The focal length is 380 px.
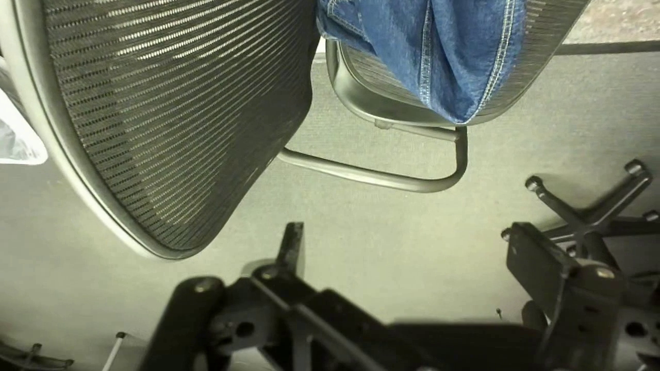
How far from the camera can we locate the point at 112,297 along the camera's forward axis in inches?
97.83

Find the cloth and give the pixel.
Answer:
(438, 47)

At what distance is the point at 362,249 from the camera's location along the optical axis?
1.990 meters

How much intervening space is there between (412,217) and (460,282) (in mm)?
615

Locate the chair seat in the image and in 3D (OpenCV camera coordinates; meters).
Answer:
(371, 100), at (0.084, -0.182, 0.799)

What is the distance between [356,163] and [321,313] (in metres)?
1.487

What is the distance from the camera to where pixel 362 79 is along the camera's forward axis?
79.8 cm

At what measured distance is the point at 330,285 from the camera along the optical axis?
2279 mm

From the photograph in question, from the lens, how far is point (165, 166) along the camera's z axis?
1.271ft

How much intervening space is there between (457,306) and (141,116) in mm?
2309

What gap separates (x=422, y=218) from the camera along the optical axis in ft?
5.788

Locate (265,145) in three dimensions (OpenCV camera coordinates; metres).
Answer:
(-0.097, -0.061, 0.557)

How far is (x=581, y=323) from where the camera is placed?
87 millimetres

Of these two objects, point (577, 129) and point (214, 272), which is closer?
point (577, 129)

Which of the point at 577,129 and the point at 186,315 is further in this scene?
the point at 577,129

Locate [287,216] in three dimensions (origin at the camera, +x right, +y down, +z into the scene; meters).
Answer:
(-0.217, 0.147, 1.863)

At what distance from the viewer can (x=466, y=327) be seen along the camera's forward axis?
0.312ft

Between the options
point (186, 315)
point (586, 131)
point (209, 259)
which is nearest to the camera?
point (186, 315)

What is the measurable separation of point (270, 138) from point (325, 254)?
5.103 feet
